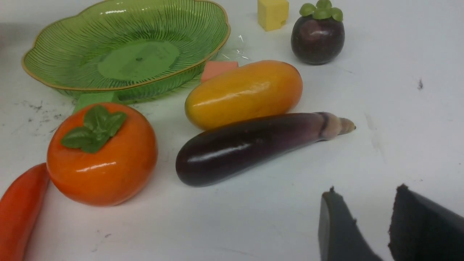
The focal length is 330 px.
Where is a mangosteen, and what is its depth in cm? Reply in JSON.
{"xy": [317, 36], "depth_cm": 36.6}
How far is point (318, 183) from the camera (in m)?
0.27
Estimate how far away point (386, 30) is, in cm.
45.3
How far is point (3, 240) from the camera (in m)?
0.21
